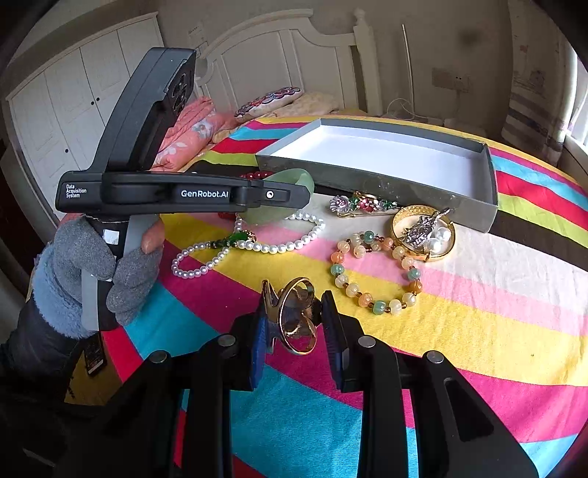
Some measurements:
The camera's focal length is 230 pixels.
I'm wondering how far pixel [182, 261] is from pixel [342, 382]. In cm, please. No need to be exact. Around 21 centimeters.
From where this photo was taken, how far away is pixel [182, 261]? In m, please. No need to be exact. Around 0.22 meters.
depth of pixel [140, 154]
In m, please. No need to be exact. Around 0.10 meters.
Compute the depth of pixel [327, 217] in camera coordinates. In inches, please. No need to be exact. Around 8 inches.
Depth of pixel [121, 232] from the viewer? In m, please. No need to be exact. Around 0.12 meters.
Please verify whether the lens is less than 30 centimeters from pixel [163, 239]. Yes.
